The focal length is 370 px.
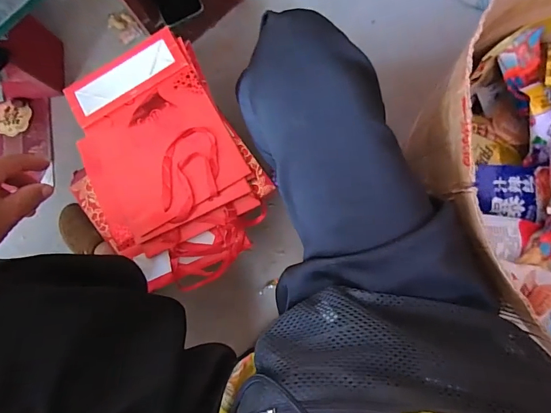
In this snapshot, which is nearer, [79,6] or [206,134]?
[206,134]

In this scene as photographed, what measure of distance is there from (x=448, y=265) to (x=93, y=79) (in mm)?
563

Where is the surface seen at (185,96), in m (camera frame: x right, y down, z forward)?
(-0.135, -0.165, 0.560)

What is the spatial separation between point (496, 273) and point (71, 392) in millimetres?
377

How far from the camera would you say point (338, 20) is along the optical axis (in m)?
0.85

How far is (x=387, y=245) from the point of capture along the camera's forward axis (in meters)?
0.29

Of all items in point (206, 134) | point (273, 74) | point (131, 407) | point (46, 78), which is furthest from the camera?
point (46, 78)

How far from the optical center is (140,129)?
1.847ft

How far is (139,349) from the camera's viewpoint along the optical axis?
360 mm

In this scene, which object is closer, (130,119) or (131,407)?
(131,407)

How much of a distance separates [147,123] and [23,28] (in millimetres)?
361

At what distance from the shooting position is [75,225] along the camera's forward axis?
73.6cm

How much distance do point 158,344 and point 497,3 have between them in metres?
0.47

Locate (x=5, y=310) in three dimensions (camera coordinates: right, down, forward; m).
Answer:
(-0.215, 0.083, 0.298)

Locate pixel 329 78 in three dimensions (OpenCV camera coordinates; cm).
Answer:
(4.0, -9.6, 28.1)

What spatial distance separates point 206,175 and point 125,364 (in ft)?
0.92

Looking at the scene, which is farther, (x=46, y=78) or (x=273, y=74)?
(x=46, y=78)

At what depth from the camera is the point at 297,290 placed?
357 mm

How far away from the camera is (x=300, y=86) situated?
28.0 centimetres

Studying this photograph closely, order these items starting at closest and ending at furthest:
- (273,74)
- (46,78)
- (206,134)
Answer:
(273,74) < (206,134) < (46,78)

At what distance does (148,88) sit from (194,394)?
0.43m

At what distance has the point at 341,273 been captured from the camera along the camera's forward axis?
1.016 ft

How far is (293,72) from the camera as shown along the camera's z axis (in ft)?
0.91
